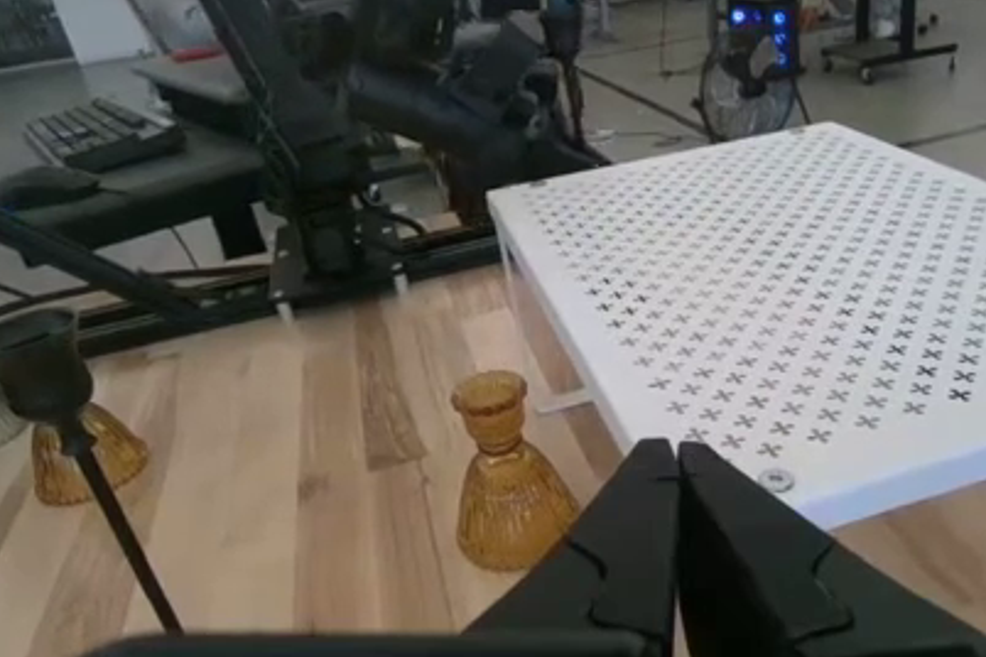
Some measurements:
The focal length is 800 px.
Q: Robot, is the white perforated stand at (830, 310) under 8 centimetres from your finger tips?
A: no
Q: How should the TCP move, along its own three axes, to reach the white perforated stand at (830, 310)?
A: right by 7.3 centimetres; down by 3.8 centimetres; forward by 18.2 centimetres
